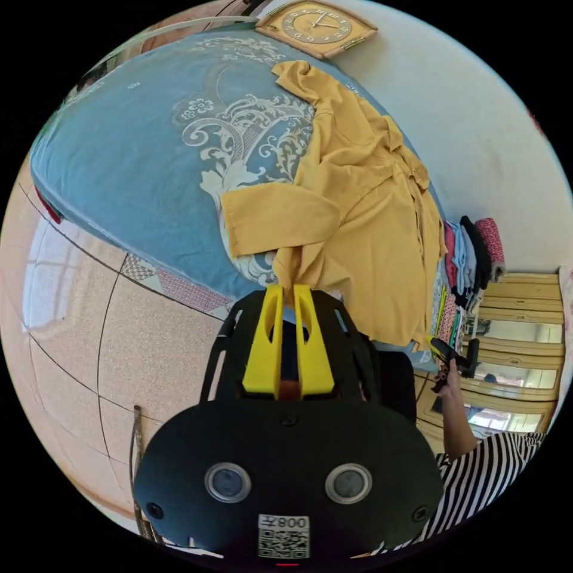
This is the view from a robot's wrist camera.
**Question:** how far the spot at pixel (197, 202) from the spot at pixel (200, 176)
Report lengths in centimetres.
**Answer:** 3

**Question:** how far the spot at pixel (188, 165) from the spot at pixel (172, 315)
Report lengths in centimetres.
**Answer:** 67

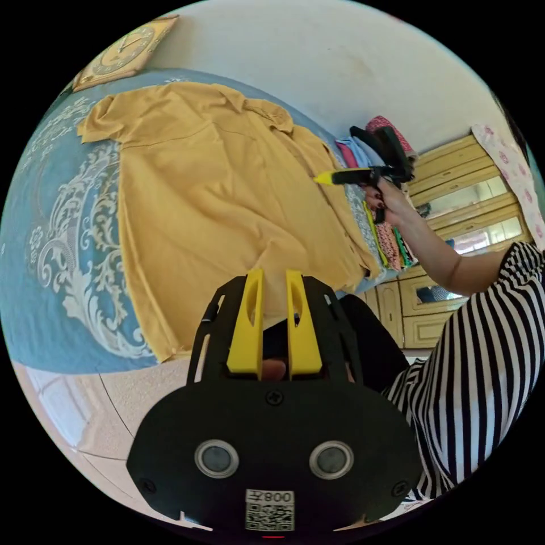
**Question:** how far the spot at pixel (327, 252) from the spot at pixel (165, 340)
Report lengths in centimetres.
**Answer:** 38

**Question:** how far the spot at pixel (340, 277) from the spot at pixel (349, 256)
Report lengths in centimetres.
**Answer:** 13

